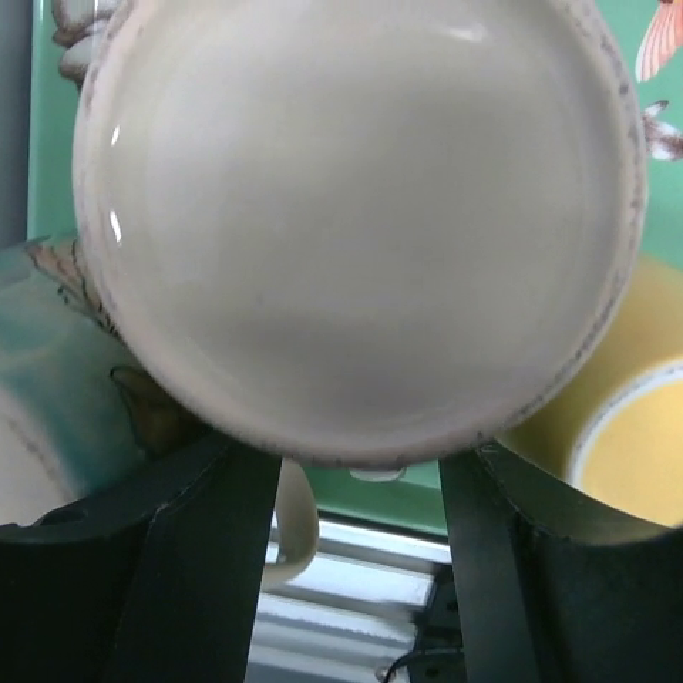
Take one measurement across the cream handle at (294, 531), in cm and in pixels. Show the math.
Physical span ≈ 4.1 cm
Opposite edges: (286, 580), (304, 474)
Span in pixels = √((304 - 286)² + (580 - 474)²) = 108 px
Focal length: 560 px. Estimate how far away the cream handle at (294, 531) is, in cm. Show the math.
Depth = focal length · physical span / span in pixels = 560 · 4.1 / 108 = 21.3 cm
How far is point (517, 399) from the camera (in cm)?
7.9
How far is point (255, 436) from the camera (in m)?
0.08
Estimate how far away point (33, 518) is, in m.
0.09
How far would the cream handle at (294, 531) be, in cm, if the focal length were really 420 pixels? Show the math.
Depth = focal length · physical span / span in pixels = 420 · 4.1 / 108 = 15.9 cm
